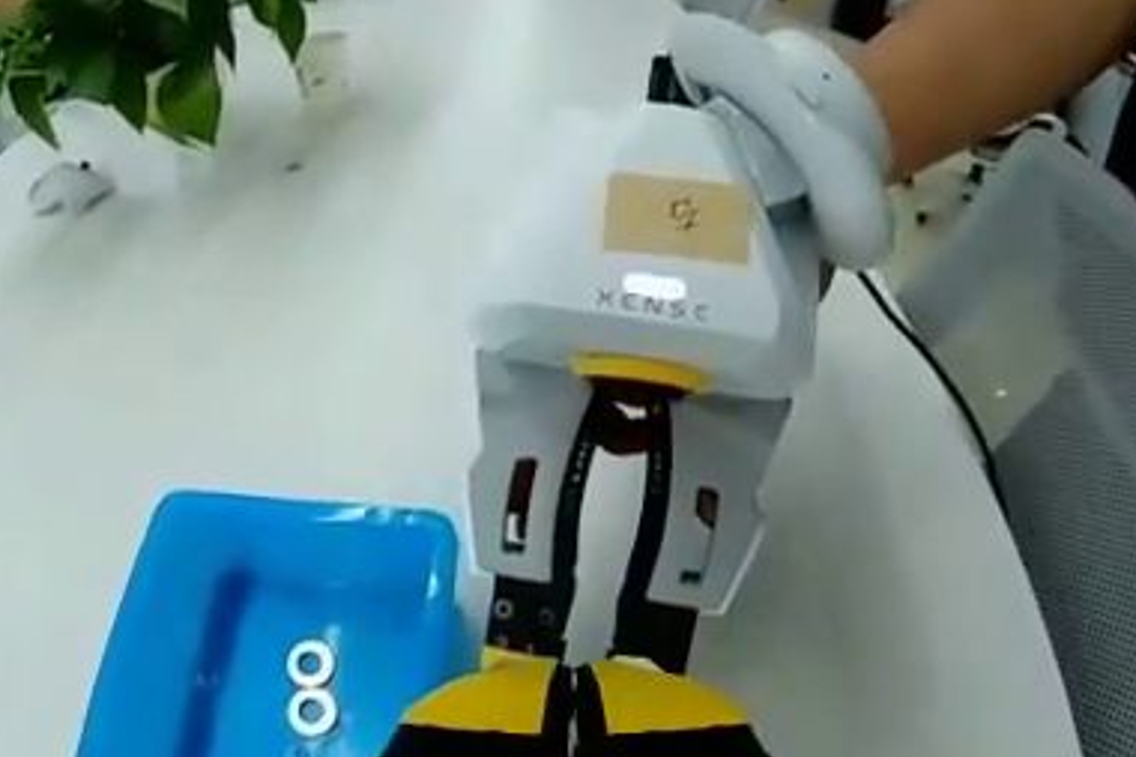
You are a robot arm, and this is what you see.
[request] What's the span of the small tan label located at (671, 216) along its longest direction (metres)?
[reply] 0.026 m
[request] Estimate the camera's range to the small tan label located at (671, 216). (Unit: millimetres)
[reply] 107 mm
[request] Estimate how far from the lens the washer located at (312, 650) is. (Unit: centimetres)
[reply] 21.6 cm
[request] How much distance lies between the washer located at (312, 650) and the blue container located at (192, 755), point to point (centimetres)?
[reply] 6.9 cm
